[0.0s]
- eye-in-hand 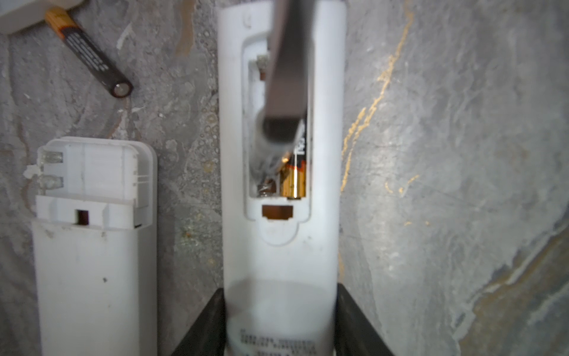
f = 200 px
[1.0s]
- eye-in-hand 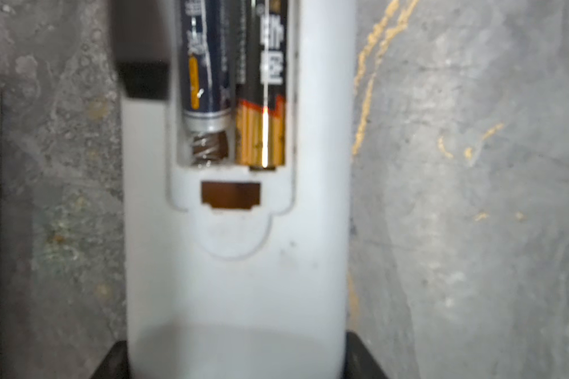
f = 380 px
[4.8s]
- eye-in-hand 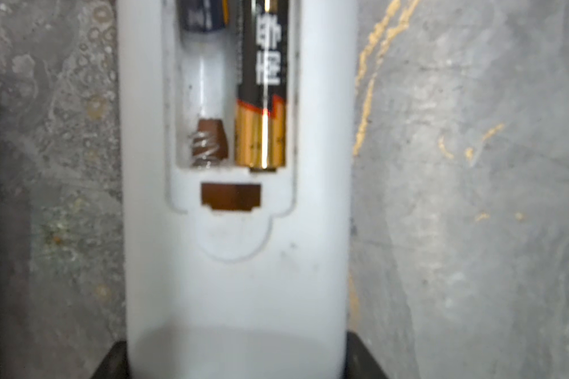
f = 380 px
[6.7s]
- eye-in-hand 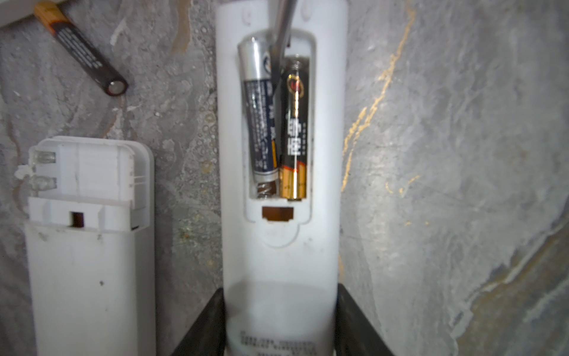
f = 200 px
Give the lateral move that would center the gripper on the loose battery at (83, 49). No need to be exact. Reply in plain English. Measured left/right from the fingertips, the loose battery at (83, 49) sits 82 mm to the left.
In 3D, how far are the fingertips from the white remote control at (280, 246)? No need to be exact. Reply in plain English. Straight-line range from the fingertips to the white remote control at (280, 246): 34 mm.
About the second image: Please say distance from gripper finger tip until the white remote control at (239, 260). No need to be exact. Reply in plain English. The straight-line distance between the gripper tips and the white remote control at (239, 260) is 34 mm.
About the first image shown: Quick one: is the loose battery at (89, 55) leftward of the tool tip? Yep
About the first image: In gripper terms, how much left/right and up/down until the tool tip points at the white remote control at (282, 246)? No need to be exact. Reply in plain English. Centering the claw on the white remote control at (282, 246) means moving it 2 mm to the right and 33 mm up.
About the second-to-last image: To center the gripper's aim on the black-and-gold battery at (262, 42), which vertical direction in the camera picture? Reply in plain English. To point right at the black-and-gold battery at (262, 42), the image-frame shift for the gripper is up.
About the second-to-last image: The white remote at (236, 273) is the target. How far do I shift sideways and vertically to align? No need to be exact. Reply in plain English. Aligning the claw with the white remote at (236, 273) in the gripper's own frame takes 2 mm to the right and 31 mm up.
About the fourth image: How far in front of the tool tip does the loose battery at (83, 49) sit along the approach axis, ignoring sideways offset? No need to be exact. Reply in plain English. Moving straight along its axis, the tool tip reaches the level of the loose battery at (83, 49) after 40 mm.
